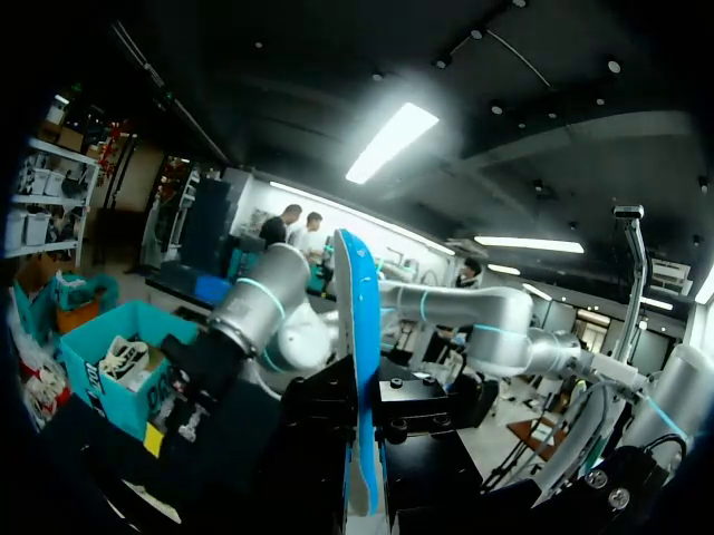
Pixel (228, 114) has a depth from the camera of 9.2 feet.
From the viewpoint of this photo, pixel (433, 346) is 7.9 feet away.
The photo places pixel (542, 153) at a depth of 5.8 feet.
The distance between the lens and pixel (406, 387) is 0.3 feet.
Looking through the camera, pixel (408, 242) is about 16.1 feet away.
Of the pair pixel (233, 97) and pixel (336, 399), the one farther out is pixel (233, 97).
